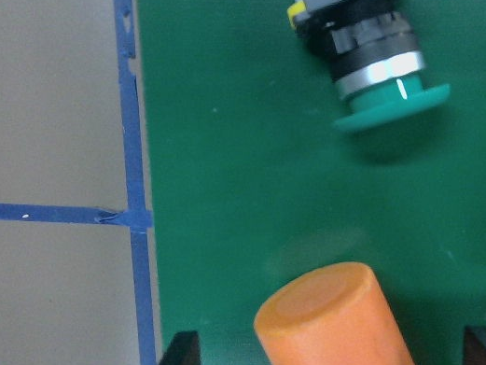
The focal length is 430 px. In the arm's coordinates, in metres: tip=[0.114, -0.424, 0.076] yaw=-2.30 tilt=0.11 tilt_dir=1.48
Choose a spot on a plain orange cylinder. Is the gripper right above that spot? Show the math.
Plain orange cylinder: at (338, 331)
Spot straight below the gripper: (329, 341)
Gap right in the image ≈ 0.003 m
Gap up in the image ≈ 0.019 m
Image right, in the arm's axes = (cos(yaw), sin(yaw)) = (cos(-2.30), sin(-2.30)) = (-0.666, -0.746)
Image up, in the arm's axes = (-sin(yaw), cos(yaw)) = (0.746, -0.666)
Move = gap right · image right + gap up · image up = 0.003 · (-0.666, -0.746) + 0.019 · (0.746, -0.666) = (0.012, -0.015) m
Goal = tip + move = (0.114, -0.424) + (0.012, -0.015) = (0.126, -0.439) m
Length of the move = √(0.012² + (-0.015)²) = 0.019 m
Lined up (within 0.02 m)? 0.019 < 0.02, so yes
